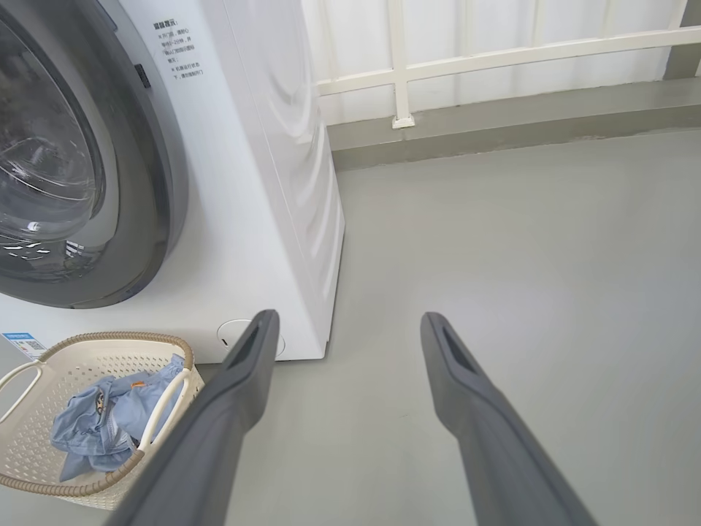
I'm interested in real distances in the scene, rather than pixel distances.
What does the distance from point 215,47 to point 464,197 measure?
72.2 centimetres

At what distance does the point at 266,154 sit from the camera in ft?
1.281

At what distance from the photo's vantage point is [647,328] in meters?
0.534

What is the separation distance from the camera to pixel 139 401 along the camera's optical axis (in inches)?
17.93

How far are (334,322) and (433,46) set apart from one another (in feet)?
2.915

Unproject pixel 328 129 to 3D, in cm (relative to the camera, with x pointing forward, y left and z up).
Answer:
(121.7, 7.1, 44.9)

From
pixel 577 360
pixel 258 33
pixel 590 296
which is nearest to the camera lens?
pixel 258 33

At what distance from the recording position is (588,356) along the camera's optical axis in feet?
1.696

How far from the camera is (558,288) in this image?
2.048 ft

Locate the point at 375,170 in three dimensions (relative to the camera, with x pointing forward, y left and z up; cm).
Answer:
(111.5, -7.8, 28.3)

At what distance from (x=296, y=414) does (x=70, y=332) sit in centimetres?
39.5

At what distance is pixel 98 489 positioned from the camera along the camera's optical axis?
350 mm

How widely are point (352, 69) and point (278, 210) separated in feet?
2.822

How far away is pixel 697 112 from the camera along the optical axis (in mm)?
944

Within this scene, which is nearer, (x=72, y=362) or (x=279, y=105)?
(x=279, y=105)

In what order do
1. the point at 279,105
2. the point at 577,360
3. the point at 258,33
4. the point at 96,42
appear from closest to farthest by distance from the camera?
the point at 96,42 → the point at 258,33 → the point at 279,105 → the point at 577,360

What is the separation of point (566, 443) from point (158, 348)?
55.5 cm

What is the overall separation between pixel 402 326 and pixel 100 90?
50.9 centimetres

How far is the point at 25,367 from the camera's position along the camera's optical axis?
49.8 cm

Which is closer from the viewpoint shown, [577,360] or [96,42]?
[96,42]

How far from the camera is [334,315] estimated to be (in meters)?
0.669

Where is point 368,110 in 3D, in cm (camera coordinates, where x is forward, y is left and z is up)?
(118.1, -5.9, 49.6)

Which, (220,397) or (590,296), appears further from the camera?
(590,296)
